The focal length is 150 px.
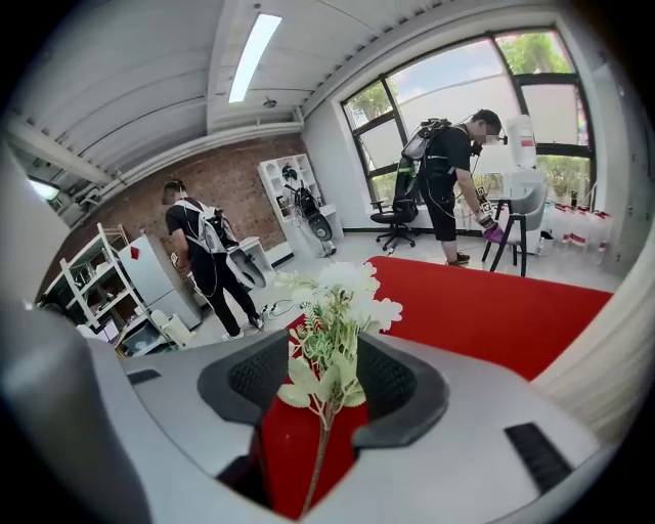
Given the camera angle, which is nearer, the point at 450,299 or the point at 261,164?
the point at 450,299

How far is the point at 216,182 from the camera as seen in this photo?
2.283 metres

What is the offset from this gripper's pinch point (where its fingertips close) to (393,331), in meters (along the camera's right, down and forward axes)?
(0.118, 0.064, 0.116)

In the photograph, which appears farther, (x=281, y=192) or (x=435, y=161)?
(x=281, y=192)

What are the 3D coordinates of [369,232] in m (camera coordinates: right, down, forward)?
(0.923, -0.505, 3.013)

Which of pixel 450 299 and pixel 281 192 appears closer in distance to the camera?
pixel 450 299

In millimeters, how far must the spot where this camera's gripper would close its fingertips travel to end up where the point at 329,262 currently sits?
2380

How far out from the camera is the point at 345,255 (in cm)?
249.2

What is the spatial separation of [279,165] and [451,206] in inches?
111.64

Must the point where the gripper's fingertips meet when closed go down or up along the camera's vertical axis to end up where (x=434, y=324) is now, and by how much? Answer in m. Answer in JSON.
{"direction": "down", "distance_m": 0.050}

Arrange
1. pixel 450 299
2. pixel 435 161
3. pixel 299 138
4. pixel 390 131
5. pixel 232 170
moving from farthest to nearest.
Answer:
pixel 299 138, pixel 232 170, pixel 390 131, pixel 435 161, pixel 450 299

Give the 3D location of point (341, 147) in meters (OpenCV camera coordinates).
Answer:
(0.323, -2.048, 2.518)

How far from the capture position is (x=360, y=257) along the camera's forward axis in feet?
7.390

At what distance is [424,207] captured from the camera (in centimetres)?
209.6

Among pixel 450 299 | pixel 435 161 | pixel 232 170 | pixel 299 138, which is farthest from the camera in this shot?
pixel 299 138

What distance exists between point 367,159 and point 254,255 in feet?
9.257

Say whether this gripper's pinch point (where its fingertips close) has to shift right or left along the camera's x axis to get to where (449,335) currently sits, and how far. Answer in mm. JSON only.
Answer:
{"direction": "right", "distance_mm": 187}

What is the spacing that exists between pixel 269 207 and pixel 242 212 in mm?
550

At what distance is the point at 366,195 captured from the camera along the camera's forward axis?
9.354ft

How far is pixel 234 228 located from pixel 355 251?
86.97 inches

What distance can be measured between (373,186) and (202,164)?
3.227 metres

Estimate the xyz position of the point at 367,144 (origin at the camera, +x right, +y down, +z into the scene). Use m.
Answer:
(0.815, -2.098, 2.441)

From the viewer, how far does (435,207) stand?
1.050 metres

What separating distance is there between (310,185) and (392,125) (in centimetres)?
192.4

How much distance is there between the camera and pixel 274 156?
279.4 centimetres

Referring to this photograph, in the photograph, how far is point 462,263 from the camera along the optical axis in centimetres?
125.0

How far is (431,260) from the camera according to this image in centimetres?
156.4
